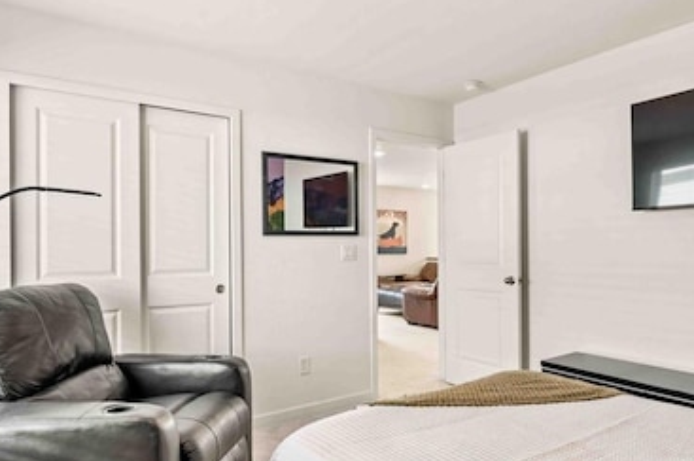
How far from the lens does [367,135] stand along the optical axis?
396cm

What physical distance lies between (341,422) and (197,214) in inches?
78.8

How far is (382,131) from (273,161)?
97 centimetres

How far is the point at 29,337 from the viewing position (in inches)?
80.9

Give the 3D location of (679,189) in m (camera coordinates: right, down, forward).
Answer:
(1.77, -0.21, 2.78)

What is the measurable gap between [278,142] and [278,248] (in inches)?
27.6

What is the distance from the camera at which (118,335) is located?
116 inches

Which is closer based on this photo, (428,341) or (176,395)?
(176,395)

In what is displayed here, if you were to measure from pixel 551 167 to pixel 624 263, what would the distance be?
2.72 feet

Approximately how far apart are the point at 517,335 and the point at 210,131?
2463mm

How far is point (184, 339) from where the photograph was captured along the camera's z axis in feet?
10.4

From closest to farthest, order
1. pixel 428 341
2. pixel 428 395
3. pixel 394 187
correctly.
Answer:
1. pixel 428 395
2. pixel 428 341
3. pixel 394 187

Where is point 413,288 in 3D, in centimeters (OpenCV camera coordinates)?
(99, 87, 781)

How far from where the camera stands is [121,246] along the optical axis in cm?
298

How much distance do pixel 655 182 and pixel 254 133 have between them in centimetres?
240

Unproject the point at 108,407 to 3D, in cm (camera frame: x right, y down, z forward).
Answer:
(-79, 60, 177)

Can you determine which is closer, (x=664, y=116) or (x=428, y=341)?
(x=664, y=116)

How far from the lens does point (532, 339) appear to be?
3.67 m

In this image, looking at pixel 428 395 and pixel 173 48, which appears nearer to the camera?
pixel 428 395

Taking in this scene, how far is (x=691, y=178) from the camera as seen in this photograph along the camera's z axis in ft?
8.98

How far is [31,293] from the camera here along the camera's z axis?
221 centimetres

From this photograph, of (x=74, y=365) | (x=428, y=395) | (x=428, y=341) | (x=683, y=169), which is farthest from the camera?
(x=428, y=341)

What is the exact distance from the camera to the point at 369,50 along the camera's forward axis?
10.8 ft
